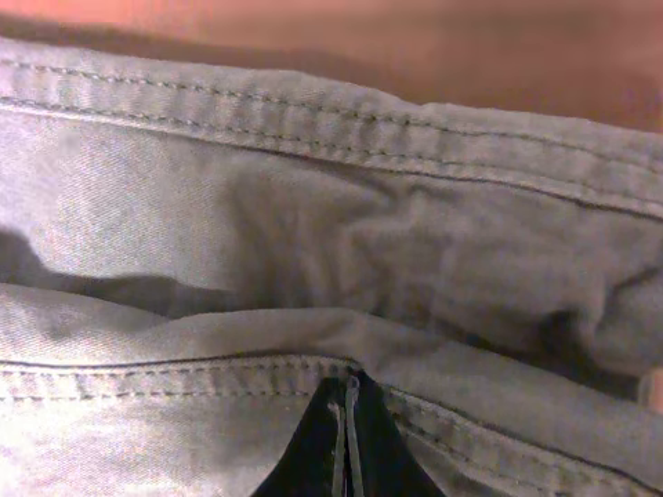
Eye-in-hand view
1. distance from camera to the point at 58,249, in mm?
~107mm.
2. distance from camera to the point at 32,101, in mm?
~99mm.
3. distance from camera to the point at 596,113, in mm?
~103mm.
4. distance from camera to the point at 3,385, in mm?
~106mm.
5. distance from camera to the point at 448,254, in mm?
~107mm.
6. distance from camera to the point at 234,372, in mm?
~106mm.
